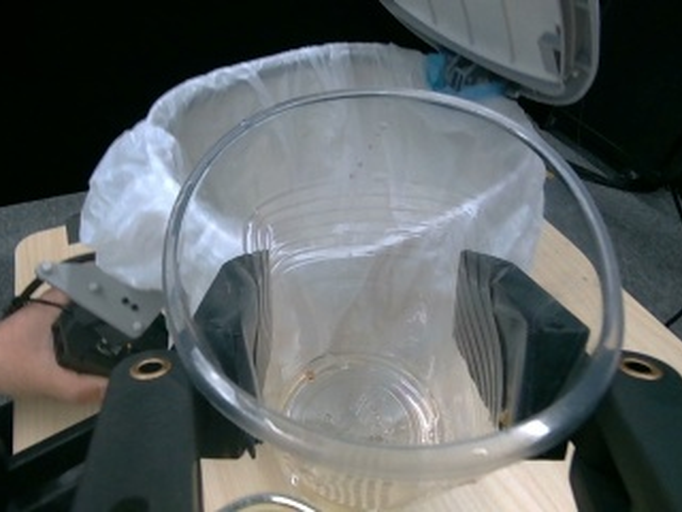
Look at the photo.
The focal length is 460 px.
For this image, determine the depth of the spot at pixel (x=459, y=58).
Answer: 30.1 cm
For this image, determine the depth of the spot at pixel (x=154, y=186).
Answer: 21.6 cm
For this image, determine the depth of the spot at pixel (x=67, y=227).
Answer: 53.3 cm
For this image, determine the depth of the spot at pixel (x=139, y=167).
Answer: 23.5 cm
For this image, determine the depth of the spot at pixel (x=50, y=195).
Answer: 123.1 cm
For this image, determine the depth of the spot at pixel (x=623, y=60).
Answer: 151.8 cm
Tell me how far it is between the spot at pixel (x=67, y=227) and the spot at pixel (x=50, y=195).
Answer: 85.3 cm
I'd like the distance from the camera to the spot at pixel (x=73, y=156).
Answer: 116.0 cm
